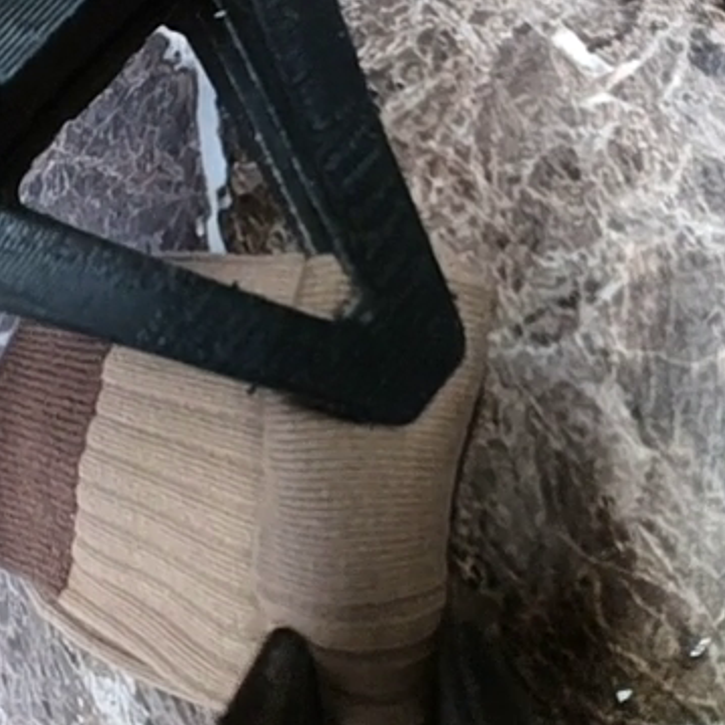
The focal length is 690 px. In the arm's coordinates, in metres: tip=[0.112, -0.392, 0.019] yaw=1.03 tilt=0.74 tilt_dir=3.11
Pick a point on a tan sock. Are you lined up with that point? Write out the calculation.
Tan sock: at (184, 513)
Where the gripper would land if it went straight down: (401, 633)
Gap right in the picture ≈ -0.036 m
Gap up in the picture ≈ 0.019 m
Picture right, in the arm's axes = (cos(yaw), sin(yaw)) = (cos(1.03), sin(1.03)) = (0.515, 0.857)
Picture up, in the arm's axes = (-sin(yaw), cos(yaw)) = (-0.857, 0.515)
Move = gap right × picture right + gap up × picture up = -0.036 × (0.515, 0.857) + 0.019 × (-0.857, 0.515) = (-0.035, -0.021) m
Target = tip + move = (0.112, -0.392) + (-0.035, -0.021) = (0.077, -0.413) m
Length of the move = √((-0.035)² + (-0.021)²) = 0.041 m
Lined up (within 0.02 m)? 0.041 ≥ 0.02, so no
